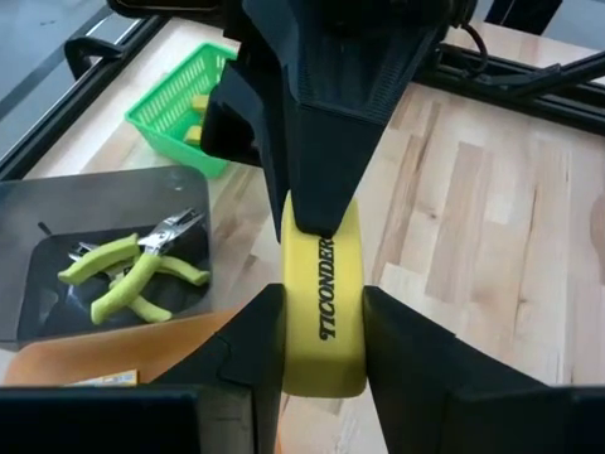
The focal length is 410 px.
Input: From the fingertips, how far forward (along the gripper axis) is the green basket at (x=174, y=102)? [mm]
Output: 397 mm more.
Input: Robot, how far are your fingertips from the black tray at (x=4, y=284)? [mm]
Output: 356 mm away.
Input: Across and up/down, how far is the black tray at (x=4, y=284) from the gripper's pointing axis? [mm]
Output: In gripper coordinates, pointing the fingers straight at the black tray at (x=4, y=284) calls for a shift of 257 mm to the left and 108 mm down.
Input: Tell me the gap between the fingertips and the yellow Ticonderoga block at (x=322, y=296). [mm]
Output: That's about 13 mm.
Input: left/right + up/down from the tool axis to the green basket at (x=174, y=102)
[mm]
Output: The offset is 139 mm to the left and 36 mm up.
